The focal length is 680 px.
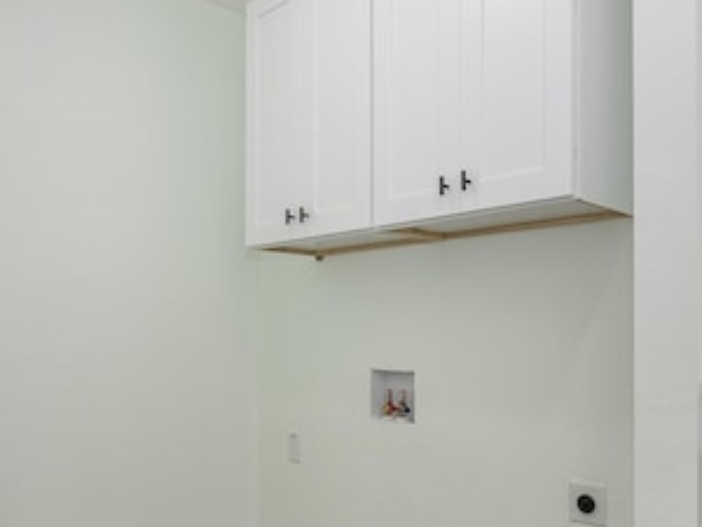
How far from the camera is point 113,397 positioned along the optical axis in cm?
266

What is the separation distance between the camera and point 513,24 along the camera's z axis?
5.68ft

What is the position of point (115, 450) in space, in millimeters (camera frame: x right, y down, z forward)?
(-888, 723, 2647)

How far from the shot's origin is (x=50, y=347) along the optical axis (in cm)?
254

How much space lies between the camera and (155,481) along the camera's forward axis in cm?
274

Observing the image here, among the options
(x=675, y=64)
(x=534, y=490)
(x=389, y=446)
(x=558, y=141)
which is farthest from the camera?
(x=389, y=446)

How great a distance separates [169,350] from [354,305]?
796 millimetres

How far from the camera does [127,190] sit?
2.77 m

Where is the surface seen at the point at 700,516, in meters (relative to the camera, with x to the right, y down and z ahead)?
(0.62, 0.44, 1.12)

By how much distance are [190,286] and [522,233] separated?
1.47 m

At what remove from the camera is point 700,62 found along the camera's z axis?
121cm

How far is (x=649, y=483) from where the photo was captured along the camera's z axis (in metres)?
1.19

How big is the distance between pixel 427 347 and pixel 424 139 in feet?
2.44

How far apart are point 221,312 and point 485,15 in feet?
5.64

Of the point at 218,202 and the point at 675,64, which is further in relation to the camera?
the point at 218,202

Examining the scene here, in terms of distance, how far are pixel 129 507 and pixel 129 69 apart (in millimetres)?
1693

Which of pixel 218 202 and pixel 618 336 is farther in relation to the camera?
pixel 218 202

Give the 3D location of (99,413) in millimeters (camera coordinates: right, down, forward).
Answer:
(-935, 572, 2625)

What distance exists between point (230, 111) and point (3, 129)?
0.91 metres

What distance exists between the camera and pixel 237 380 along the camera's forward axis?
302 centimetres

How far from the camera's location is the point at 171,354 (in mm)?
2832

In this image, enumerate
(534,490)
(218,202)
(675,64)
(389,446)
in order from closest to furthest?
1. (675,64)
2. (534,490)
3. (389,446)
4. (218,202)

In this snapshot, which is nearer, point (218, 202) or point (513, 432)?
point (513, 432)
